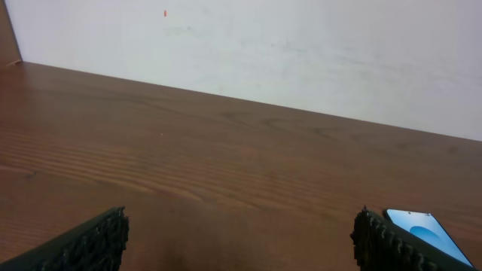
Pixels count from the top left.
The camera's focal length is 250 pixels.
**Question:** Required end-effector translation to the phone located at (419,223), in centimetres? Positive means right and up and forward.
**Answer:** [+25, -19, +18]

